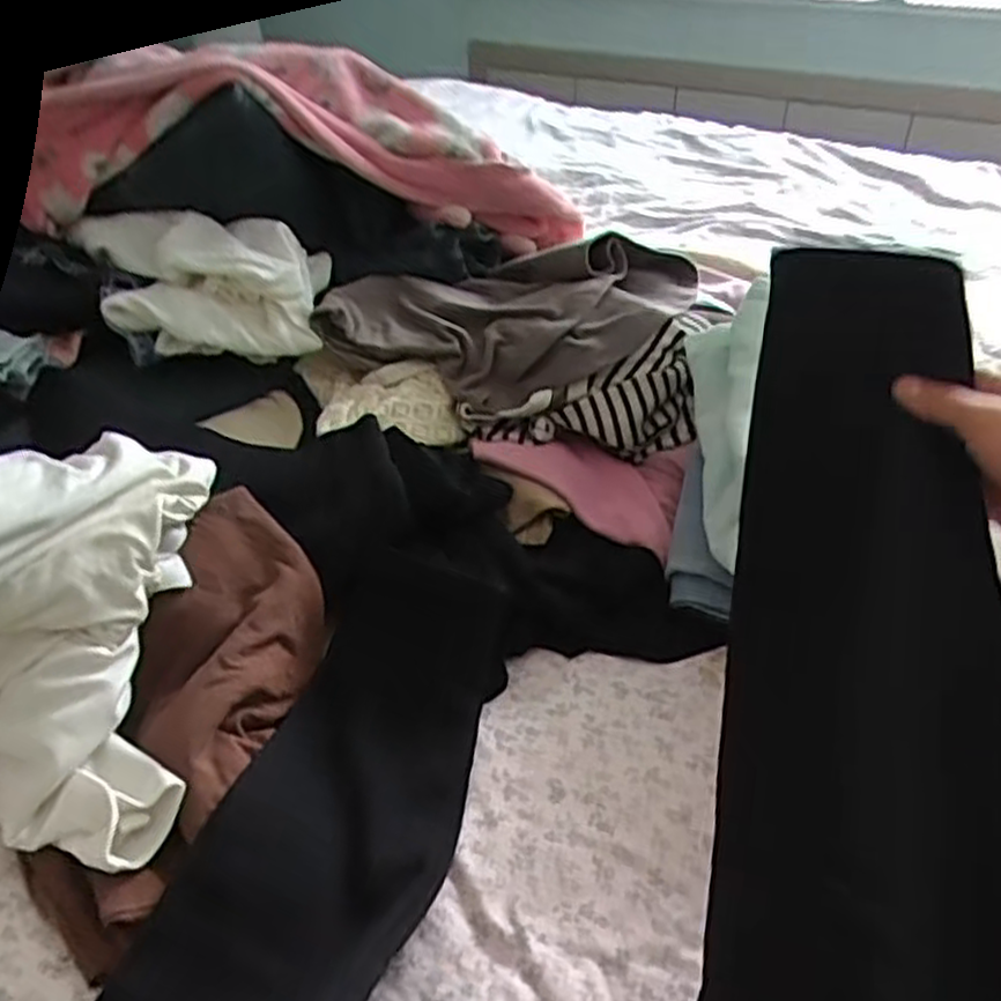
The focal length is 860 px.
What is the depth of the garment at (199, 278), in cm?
80.5
